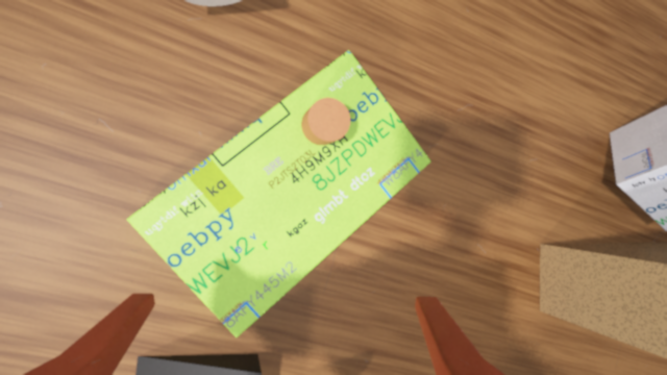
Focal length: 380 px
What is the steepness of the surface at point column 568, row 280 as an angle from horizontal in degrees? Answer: About 90°
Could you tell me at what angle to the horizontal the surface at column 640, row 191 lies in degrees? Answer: About 61°
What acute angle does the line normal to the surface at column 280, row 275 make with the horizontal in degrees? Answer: About 90°
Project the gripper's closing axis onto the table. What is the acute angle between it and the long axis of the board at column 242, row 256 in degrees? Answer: About 41°
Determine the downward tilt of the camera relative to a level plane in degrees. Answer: About 74°
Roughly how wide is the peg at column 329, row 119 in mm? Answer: About 17 mm
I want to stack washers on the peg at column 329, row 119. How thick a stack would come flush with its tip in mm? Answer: About 14 mm
